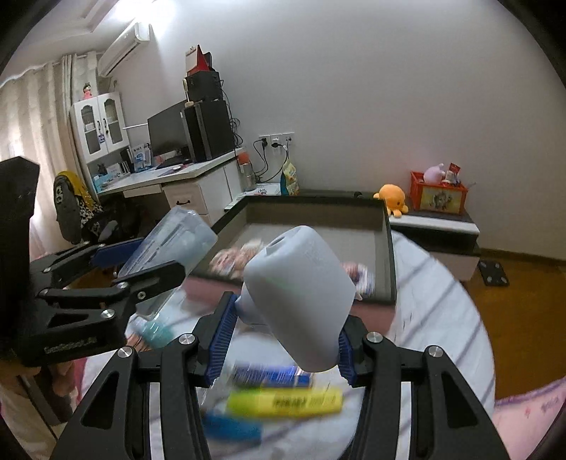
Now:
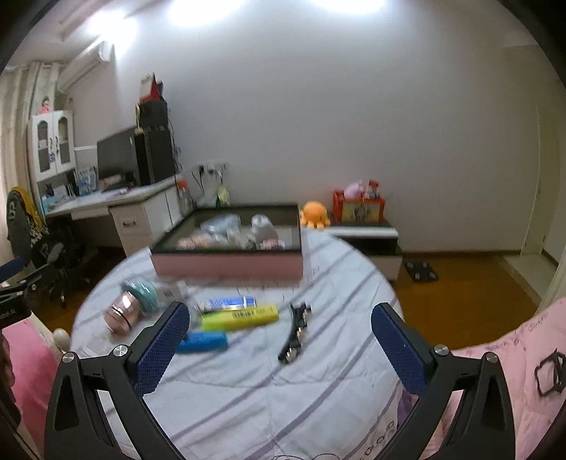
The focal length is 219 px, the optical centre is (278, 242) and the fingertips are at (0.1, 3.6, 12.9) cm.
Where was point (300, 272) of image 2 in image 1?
[387, 324]
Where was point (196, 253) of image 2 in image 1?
[235, 283]
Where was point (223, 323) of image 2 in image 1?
[258, 413]
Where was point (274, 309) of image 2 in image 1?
[338, 398]
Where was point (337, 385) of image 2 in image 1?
out of view
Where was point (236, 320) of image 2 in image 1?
[277, 411]
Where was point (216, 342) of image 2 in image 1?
[245, 433]
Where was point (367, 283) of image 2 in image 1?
[470, 351]
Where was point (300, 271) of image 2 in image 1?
[387, 323]
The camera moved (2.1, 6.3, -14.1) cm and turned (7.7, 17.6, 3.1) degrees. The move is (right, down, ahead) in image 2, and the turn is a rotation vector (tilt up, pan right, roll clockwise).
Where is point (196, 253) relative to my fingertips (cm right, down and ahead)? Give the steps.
Same point in image 1: (235, 283)
Lens distortion: small
Corrected for the turn = (235, 283) rotated by (-7.7, -17.6, -3.1) degrees = (158, 326)
Parallax in y = 326 - 253 = 73 px
Pixels from centre = 326 - 242 = 84 px
Depth = (focal length · move down - pixels from centre · move ahead) / parallax = (219 · 6.3 - 84 · (-14.1)) / 73 = (1379.7 - (-1184.4)) / 73 = 2564.1 / 73 = 35.1 cm
Right of the camera ≈ -13.8 cm
Down from the camera ≈ 1.9 cm
From the fingertips = (right, down, depth) - fingertips = (-13.8, 1.9, 35.1) - (0.1, 3.6, 12.9) = (-13.9, -1.7, 22.2) cm
Would closing now pinch that exact spot? no
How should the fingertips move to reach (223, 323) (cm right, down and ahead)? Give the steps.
Same point in image 1: (258, 413)
Lens distortion: too large to triangulate
Estimated depth ≈ 25.7 cm
Right of the camera ≈ -6.9 cm
Down from the camera ≈ 10.3 cm
From the fingertips = (right, down, depth) - fingertips = (-6.9, 10.3, 25.7) - (0.1, 3.6, 12.9) = (-7.0, 6.7, 12.8) cm
Would closing now pinch that exact spot? no
